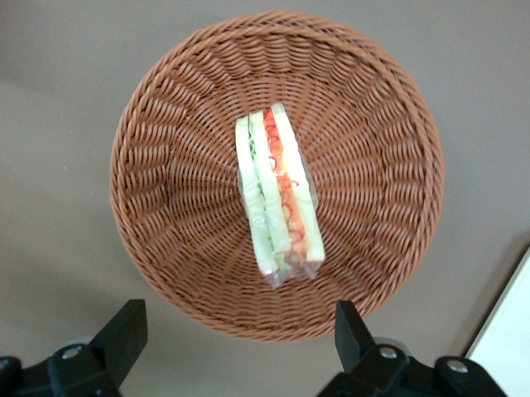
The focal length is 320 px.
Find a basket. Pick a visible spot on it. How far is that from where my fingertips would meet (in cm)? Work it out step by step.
Where the fingertips would meet: pixel (243, 305), depth ≈ 16.3 cm
Basket: pixel (166, 165), depth ≈ 32.4 cm
Forward = object depth - fingertip depth = 32.4 - 16.3 = 16.1 cm
Right of the fingertips ≈ -9.0 cm
Down from the fingertips ≈ -9.0 cm
Total distance = √(forward² + right² + down²) = √(16.1² + (-9.0)² + (-9.0)²) = 20.5 cm
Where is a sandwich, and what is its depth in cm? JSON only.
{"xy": [277, 198], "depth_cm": 23.4}
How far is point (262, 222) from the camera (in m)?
0.230
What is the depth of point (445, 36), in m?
0.301
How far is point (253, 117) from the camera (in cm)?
27.7
